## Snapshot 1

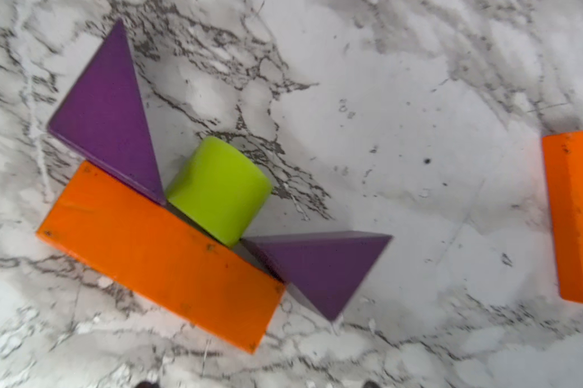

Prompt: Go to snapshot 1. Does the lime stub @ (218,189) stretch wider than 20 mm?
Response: Yep.

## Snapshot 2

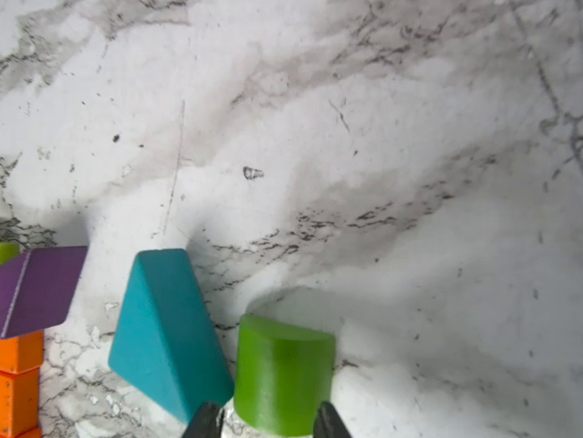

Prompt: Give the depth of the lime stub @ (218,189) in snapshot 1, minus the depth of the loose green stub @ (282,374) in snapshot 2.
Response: 28 mm.

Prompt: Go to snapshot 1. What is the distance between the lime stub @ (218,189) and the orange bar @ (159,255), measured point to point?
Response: 31 mm.

